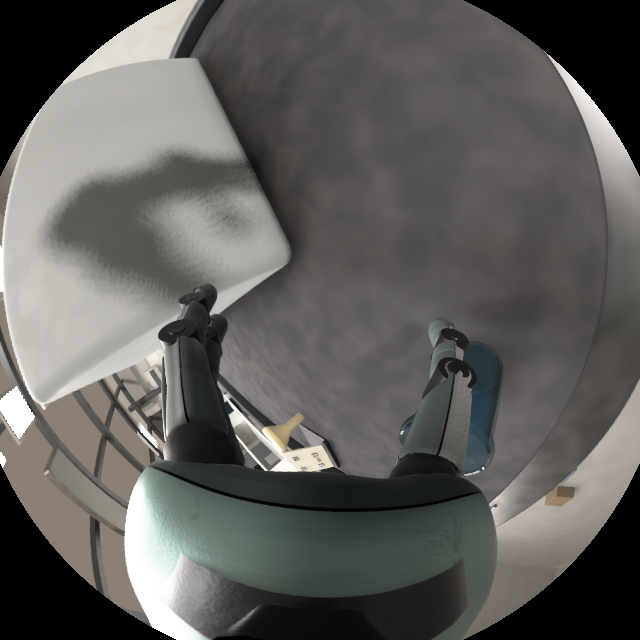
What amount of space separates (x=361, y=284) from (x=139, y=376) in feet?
34.640

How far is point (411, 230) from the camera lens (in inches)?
5.50

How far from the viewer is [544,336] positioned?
9.2 centimetres

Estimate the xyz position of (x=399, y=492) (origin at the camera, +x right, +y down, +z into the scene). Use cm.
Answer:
(1.5, 3.2, 2.8)

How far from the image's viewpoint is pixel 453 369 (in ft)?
0.243

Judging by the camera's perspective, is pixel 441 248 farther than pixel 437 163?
Yes

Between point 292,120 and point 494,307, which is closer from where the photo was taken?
point 494,307

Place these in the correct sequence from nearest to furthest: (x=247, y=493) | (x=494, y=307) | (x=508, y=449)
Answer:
(x=247, y=493), (x=494, y=307), (x=508, y=449)

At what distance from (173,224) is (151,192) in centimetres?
4.8

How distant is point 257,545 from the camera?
0.60 inches

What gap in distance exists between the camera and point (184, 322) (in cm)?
7.5

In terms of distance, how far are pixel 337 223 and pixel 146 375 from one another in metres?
10.117

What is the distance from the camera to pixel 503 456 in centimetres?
14.6

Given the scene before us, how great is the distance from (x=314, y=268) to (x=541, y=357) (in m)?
0.241

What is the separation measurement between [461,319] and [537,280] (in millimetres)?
71

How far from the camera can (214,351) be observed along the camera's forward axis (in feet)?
0.332

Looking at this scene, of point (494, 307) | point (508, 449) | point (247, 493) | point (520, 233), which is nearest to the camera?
point (247, 493)

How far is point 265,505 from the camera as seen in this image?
23 millimetres

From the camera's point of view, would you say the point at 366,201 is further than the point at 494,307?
Yes

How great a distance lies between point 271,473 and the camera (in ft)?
0.109

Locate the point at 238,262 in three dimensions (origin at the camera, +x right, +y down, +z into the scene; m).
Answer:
(-0.078, -0.055, 0.188)

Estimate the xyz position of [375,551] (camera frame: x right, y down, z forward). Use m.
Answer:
(0.007, 0.031, 0.015)

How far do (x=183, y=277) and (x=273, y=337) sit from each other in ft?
0.838
